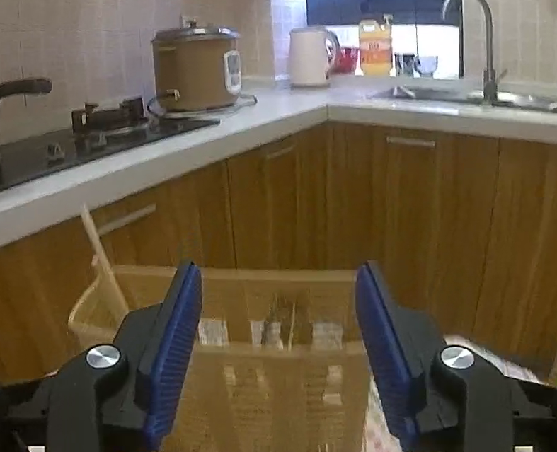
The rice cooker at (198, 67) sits 45.7 in from the camera.
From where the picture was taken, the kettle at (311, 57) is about 62.9 in away.
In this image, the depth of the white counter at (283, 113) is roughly 44.7 in.
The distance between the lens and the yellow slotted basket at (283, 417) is 10.0 in.
